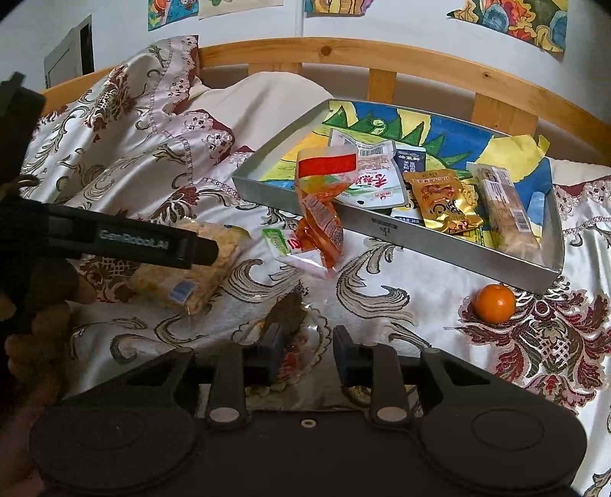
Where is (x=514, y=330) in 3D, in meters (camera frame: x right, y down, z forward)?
(0.149, 0.048, 0.164)

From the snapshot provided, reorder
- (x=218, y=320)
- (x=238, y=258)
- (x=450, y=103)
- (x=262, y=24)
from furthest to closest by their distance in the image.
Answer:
(x=262, y=24) > (x=450, y=103) > (x=238, y=258) > (x=218, y=320)

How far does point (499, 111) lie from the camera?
34.4cm

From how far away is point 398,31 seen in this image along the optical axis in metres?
0.386

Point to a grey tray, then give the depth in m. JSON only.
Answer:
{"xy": [420, 237], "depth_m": 0.233}

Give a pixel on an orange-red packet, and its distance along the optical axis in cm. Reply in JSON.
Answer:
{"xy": [320, 213], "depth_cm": 22.1}

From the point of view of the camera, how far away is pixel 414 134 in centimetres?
37.2

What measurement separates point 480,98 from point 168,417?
0.529 metres

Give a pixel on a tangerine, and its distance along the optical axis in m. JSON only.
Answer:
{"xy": [494, 301], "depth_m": 0.177}

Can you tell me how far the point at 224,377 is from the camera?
0.071 m

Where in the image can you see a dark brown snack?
(288,313)

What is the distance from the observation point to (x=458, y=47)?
355mm

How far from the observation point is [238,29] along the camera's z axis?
49.7cm

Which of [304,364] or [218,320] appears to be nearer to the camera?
[304,364]

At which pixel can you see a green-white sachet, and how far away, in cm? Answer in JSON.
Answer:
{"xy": [282, 244], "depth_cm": 26.0}

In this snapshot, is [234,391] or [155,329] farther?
[155,329]

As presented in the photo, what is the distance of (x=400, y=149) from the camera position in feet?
1.150

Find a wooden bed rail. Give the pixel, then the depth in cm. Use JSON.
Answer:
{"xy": [421, 63], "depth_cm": 35.9}

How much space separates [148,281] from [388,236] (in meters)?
0.213

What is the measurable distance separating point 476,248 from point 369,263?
9.5 cm

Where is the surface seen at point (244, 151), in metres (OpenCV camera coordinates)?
(-0.087, -0.150, 0.356)

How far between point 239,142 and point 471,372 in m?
0.414

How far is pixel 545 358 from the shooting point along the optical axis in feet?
0.447
